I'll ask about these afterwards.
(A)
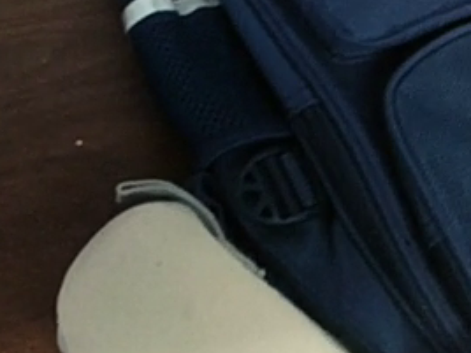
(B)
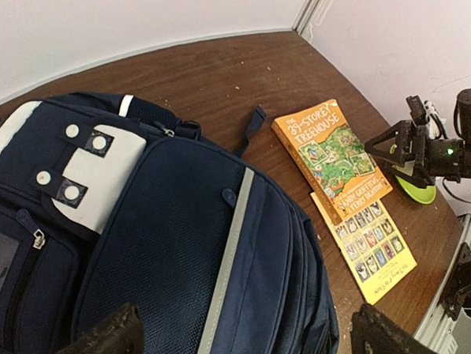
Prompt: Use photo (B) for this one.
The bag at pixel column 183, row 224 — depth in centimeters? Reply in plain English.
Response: Estimated at 21.9cm.

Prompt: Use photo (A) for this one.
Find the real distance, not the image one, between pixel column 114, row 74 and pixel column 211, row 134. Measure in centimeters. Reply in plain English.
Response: Close to 7.7cm.

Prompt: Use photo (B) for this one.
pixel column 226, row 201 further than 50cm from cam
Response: No.

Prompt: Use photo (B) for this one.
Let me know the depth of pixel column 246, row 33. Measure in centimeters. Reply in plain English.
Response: Pixel column 246, row 33 sits about 59.8cm away.

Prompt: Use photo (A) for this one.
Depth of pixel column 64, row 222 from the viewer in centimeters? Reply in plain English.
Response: Looks like 26.1cm.

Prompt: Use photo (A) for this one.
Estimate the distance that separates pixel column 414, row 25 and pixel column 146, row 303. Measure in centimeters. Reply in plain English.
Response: Best guess: 15.6cm.

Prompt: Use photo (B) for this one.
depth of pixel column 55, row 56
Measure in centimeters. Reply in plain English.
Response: The camera is 36.3cm from pixel column 55, row 56.

